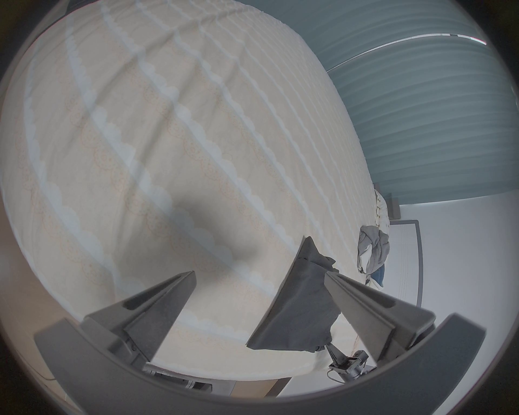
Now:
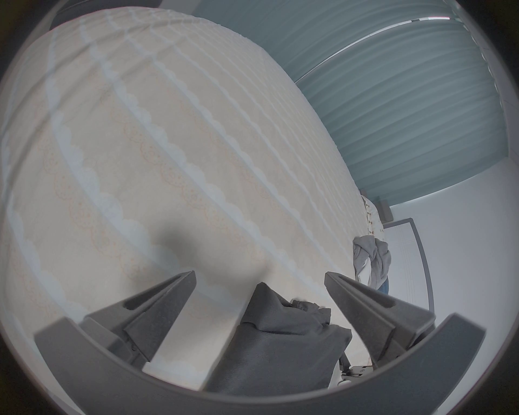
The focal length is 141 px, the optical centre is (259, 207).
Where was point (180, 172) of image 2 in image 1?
[274, 168]
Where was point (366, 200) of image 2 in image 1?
[378, 195]
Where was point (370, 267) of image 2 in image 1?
[370, 252]
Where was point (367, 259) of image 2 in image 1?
[369, 245]
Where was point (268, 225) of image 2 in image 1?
[312, 205]
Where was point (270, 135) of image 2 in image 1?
[315, 138]
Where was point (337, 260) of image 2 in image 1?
[346, 238]
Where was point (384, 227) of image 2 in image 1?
[391, 223]
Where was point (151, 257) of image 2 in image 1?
[264, 216]
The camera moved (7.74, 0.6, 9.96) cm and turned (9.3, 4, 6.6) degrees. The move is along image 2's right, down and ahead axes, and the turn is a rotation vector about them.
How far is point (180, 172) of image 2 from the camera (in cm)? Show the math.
Match in image 1: (274, 168)
Lens distortion: too large to triangulate
Estimated depth ≈ 11.9 cm
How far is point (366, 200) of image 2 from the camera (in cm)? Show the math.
Match in image 1: (378, 195)
Lens distortion: too large to triangulate
Estimated depth ≈ 113.7 cm
